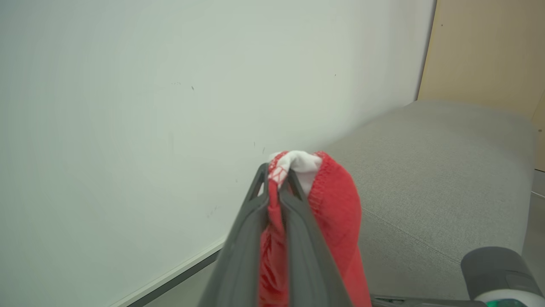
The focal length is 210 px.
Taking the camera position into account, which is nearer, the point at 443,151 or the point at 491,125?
the point at 443,151

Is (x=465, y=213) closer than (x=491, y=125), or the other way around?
(x=465, y=213)

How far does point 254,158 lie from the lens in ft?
2.259

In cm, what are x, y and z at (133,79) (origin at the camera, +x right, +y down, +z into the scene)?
(-29.5, -17.2, 42.2)

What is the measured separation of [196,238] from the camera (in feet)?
2.117

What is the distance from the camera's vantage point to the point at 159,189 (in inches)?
20.78

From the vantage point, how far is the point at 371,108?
1.055 m

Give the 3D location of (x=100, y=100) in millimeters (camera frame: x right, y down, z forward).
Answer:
(-348, -121, 398)

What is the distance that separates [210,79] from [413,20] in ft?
3.726

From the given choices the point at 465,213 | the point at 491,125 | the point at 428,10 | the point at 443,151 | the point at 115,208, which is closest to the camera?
the point at 465,213

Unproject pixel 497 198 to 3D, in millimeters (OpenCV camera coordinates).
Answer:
(508, 86, 439)

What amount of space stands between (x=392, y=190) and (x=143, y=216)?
2.054ft

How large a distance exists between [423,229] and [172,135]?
1.960 feet

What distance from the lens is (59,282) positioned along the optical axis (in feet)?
1.451

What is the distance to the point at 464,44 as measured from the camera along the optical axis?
1.017m

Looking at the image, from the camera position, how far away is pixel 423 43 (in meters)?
1.191

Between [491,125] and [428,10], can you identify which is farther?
[428,10]

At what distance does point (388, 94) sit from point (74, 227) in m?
1.369

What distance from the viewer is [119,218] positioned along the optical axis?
486mm

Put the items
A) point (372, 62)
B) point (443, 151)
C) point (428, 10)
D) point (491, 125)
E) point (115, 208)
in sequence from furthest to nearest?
point (428, 10) > point (372, 62) > point (491, 125) > point (443, 151) > point (115, 208)

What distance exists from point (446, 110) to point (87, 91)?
1.259m

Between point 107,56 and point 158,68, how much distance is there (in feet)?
0.301

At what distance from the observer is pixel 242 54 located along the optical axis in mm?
548
